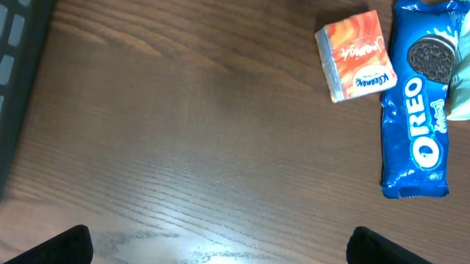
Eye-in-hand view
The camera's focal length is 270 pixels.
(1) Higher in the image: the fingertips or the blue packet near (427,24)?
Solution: the blue packet near (427,24)
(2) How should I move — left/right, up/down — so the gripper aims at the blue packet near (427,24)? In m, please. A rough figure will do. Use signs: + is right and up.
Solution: 0.19, 0.06
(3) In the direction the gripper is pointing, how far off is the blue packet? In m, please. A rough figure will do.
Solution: 0.20
